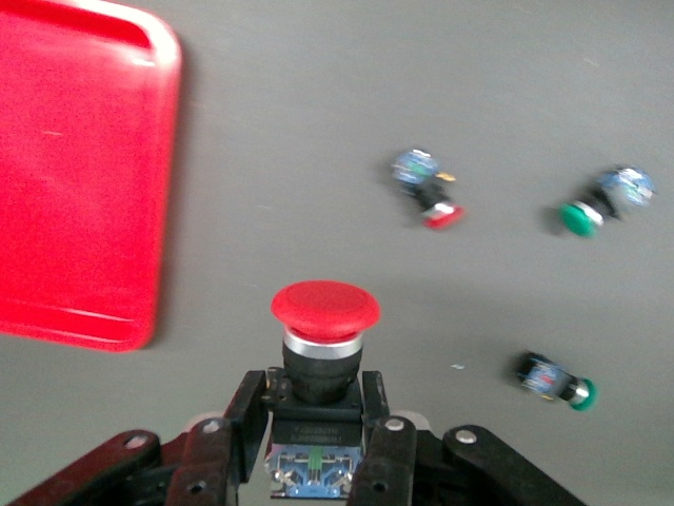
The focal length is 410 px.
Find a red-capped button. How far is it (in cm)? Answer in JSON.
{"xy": [326, 311], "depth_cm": 14.2}
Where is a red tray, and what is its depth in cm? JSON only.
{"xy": [90, 67], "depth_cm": 38.4}
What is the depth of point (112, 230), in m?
0.424
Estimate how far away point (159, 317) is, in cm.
45.2
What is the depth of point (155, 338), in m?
0.459
